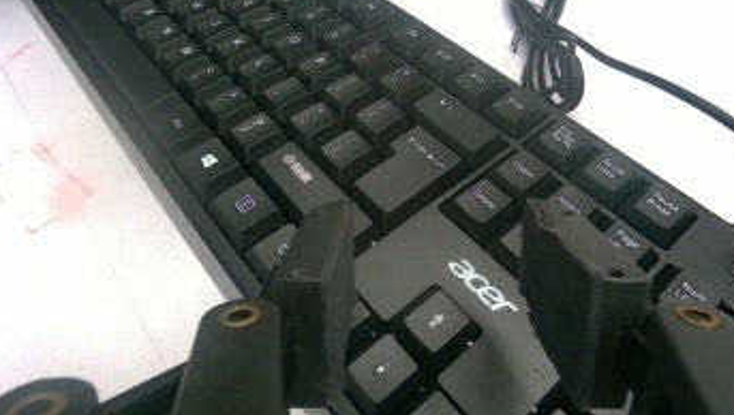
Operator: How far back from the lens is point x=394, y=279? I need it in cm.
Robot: 13.4 centimetres
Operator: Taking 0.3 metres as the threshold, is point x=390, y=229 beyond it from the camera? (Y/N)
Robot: N
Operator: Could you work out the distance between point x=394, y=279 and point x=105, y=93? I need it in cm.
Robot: 14.3 centimetres
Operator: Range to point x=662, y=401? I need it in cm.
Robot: 6.0 centimetres
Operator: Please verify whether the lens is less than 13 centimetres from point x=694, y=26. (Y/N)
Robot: N
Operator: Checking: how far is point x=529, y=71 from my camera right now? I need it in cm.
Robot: 21.1 centimetres
